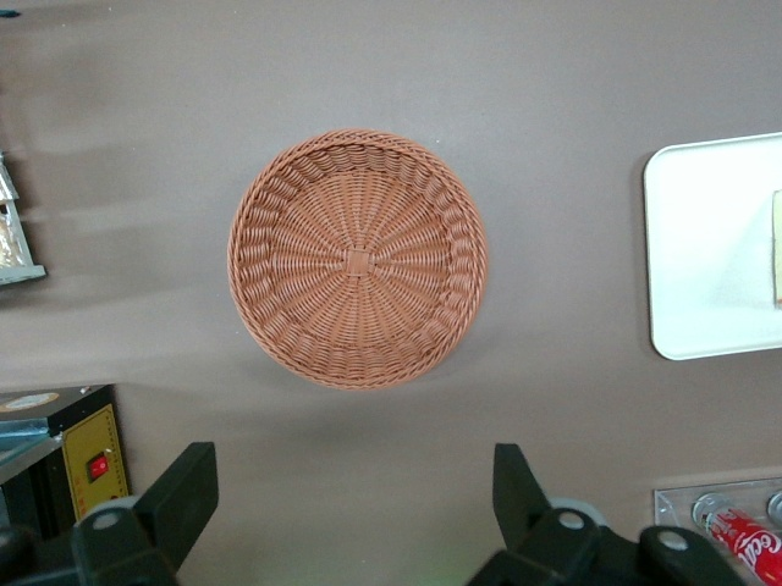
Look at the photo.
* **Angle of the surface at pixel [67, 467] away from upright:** 3 deg
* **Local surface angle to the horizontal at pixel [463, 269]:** 53 deg
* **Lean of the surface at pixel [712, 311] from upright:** 89 deg
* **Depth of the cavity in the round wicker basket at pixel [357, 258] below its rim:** 0.042 m
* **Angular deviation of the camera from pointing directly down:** 7 deg
